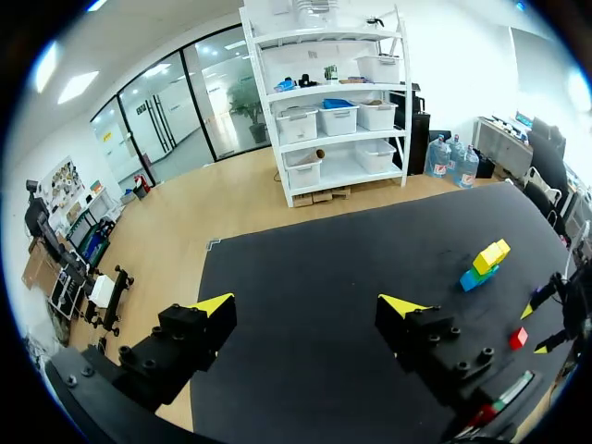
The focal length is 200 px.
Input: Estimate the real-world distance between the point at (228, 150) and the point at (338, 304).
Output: They're about 3.27 meters apart.
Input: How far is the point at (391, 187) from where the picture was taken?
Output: The point at (391, 187) sits about 1.73 meters away.
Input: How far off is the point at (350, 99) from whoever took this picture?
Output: About 1.50 meters.
